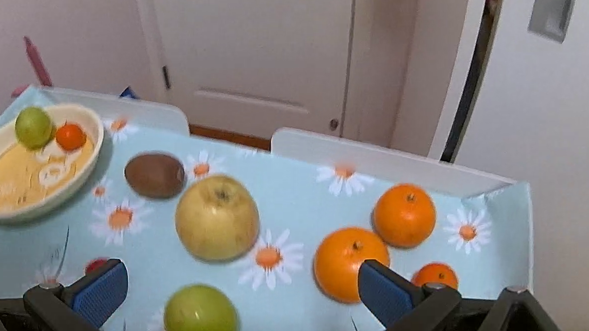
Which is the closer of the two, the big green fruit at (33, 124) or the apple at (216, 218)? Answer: apple
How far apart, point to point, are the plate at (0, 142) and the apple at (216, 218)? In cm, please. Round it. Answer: 36
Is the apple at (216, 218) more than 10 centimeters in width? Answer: no
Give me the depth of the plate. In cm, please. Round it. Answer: 44
